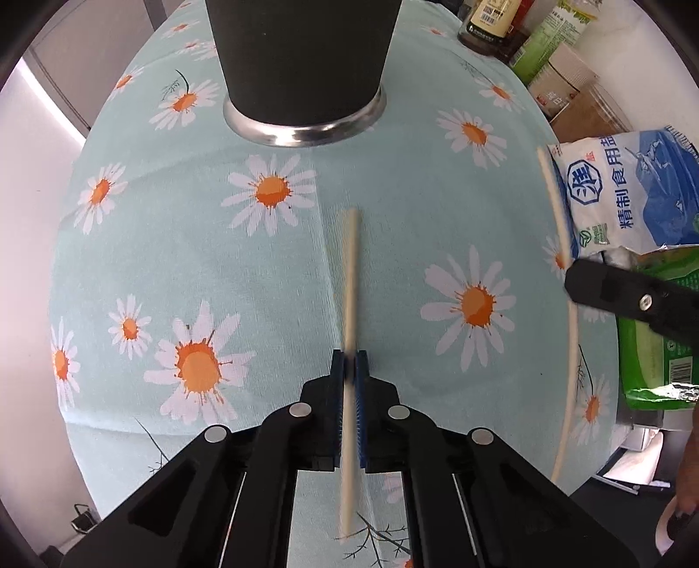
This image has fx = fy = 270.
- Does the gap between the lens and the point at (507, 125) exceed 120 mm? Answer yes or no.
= yes
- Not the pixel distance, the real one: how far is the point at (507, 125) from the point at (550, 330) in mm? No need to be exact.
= 176
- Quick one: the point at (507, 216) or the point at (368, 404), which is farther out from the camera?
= point at (507, 216)
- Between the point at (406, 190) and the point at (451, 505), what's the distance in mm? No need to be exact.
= 152
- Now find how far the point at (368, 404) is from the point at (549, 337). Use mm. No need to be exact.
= 142
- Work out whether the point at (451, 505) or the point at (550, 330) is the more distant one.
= point at (550, 330)
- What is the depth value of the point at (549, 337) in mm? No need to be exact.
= 145
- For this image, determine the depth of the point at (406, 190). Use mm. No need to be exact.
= 149
